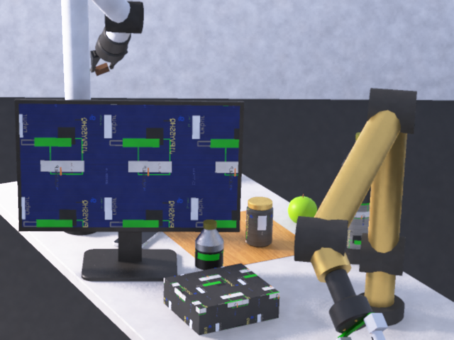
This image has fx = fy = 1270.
What depth does the camera see the jar @ [259, 222] at?
=> 3.0 m
What depth does the camera see the bottle @ [208, 248] at?
=> 2.8 m
What depth does the camera see the box @ [220, 298] at?
=> 2.7 m
What depth does the camera see the monitor @ [128, 175] at?
=> 2.9 m
What depth does the camera see pixel [263, 295] at?
=> 2.7 m
What depth does the camera see pixel [93, 77] at?
=> 6.7 m
